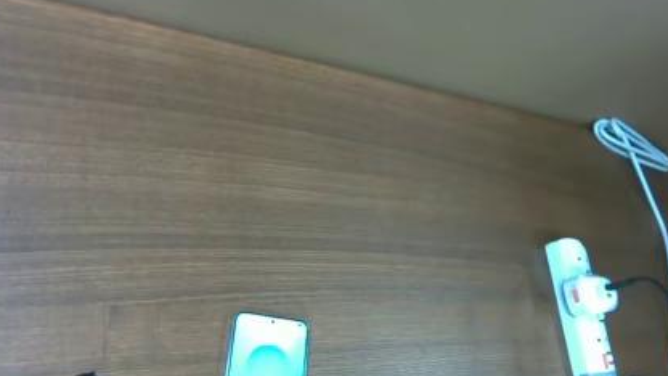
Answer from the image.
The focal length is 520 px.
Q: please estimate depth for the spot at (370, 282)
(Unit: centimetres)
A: About 53.3 centimetres
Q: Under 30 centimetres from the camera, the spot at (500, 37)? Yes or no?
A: No
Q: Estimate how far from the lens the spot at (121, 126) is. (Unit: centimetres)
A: About 48.2 centimetres
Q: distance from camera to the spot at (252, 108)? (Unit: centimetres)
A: About 55.3 centimetres
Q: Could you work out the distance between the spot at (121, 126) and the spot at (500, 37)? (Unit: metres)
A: About 0.422 metres
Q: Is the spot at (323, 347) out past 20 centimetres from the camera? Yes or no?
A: Yes
